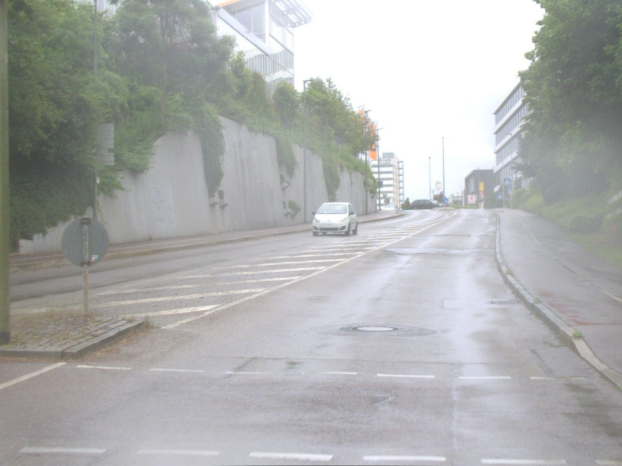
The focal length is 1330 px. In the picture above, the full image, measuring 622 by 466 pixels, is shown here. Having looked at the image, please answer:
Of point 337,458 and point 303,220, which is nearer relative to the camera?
point 337,458

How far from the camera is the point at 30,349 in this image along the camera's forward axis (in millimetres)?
13213

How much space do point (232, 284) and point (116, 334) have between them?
11160 millimetres

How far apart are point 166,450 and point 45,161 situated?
32.5m

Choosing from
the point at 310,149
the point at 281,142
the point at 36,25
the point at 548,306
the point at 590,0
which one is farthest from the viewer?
the point at 310,149

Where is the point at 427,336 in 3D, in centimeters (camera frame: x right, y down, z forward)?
(140, 123, 1602)

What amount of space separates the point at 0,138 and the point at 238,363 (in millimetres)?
25776

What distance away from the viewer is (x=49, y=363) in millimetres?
12779

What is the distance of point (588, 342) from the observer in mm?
14181

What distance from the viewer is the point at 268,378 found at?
474 inches

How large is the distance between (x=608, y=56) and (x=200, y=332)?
27885mm

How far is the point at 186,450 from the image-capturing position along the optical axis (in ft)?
27.8

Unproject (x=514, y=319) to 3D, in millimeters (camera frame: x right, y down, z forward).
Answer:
(2769, 1170, 18116)

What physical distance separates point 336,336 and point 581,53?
88.0 ft

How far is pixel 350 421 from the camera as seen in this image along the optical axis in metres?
9.55

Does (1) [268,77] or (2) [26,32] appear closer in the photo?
(2) [26,32]

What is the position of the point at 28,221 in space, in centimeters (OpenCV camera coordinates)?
(-799, -31, 3766)

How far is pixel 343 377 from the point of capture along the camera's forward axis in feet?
39.7

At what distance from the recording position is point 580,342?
14534 millimetres

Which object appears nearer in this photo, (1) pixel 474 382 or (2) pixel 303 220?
(1) pixel 474 382

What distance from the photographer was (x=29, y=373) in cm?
1212

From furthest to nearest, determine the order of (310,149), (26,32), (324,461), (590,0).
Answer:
(310,149) > (590,0) > (26,32) > (324,461)

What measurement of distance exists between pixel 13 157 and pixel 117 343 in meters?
27.8
